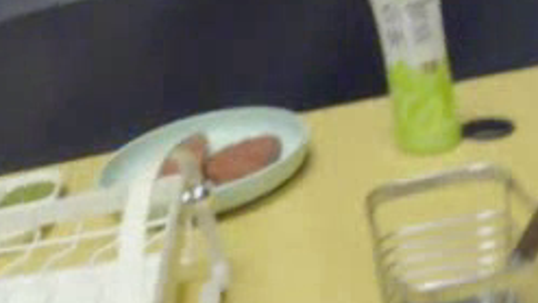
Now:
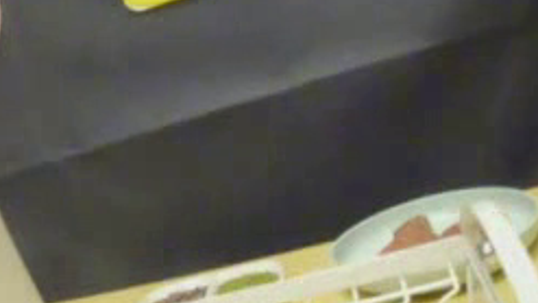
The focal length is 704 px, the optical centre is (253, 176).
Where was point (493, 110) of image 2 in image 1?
[304, 23]
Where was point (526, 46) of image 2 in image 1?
out of view
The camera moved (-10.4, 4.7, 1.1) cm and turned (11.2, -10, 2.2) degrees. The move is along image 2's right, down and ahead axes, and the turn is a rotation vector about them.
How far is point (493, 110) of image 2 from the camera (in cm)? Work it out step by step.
Match in image 1: (304, 23)
Lens distortion: too large to triangulate
Estimated depth: about 85.0 cm
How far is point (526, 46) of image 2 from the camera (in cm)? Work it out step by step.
Match in image 1: out of view, so can't triangulate
Estimated depth: about 82.6 cm
